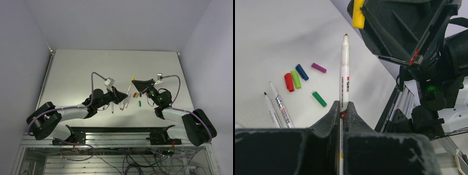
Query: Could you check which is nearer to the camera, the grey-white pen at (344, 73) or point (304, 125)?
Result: grey-white pen at (344, 73)
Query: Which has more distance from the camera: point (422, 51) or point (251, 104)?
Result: point (251, 104)
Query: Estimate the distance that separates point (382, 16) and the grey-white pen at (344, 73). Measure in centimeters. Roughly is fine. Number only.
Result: 6
